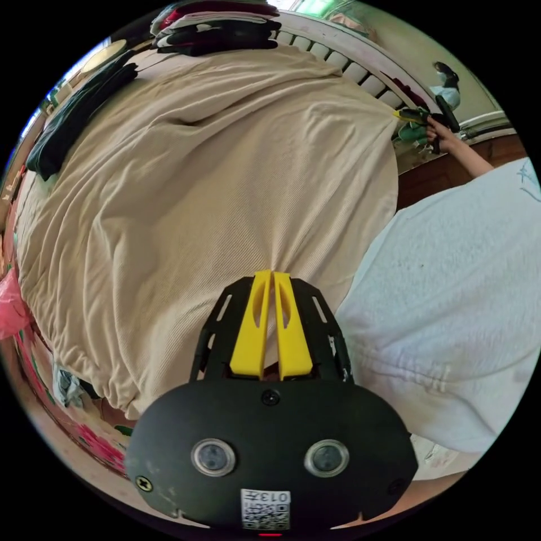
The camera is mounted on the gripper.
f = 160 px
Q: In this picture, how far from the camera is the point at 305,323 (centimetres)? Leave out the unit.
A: 8.2
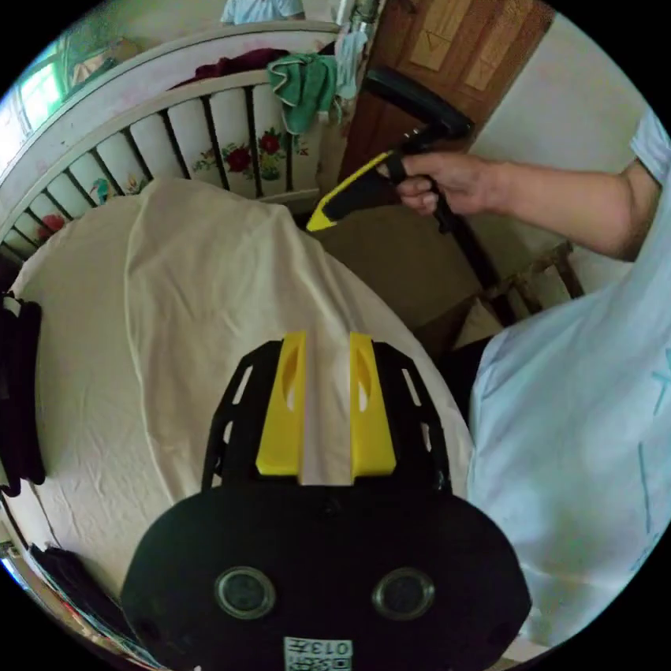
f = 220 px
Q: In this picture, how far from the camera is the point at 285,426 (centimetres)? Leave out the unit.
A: 7.1
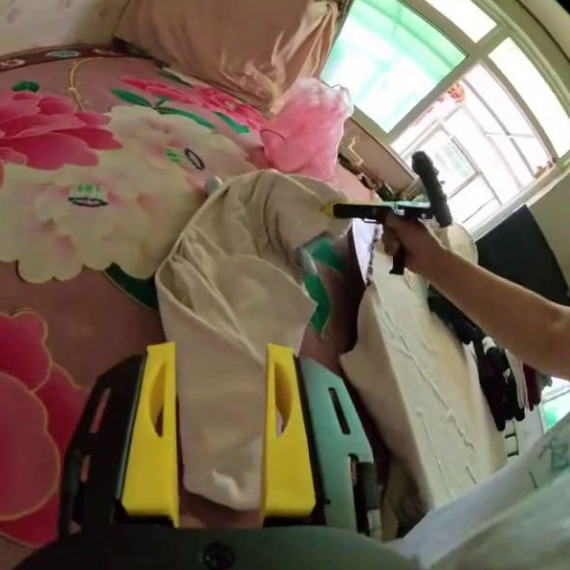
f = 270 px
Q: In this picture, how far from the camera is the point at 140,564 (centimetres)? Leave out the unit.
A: 2.7
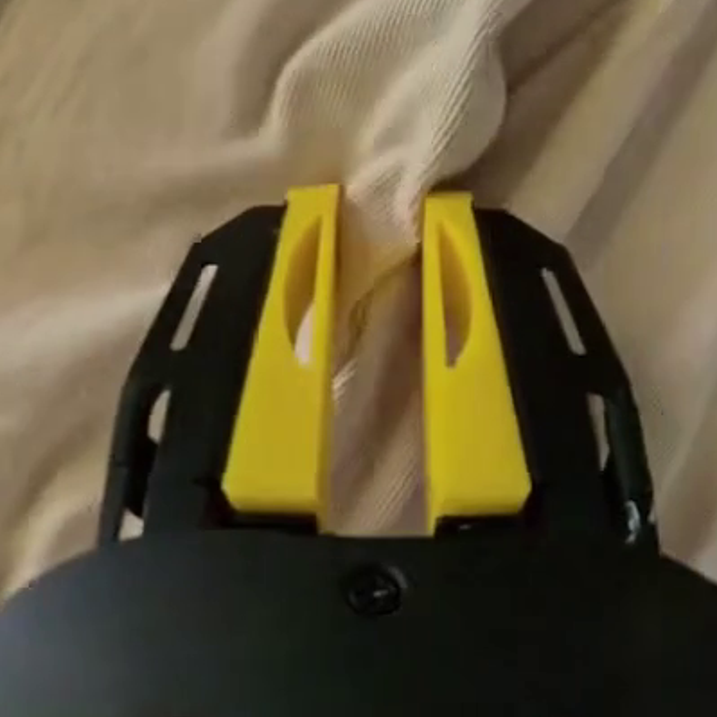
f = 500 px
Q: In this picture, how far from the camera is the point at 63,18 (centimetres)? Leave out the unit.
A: 13.4
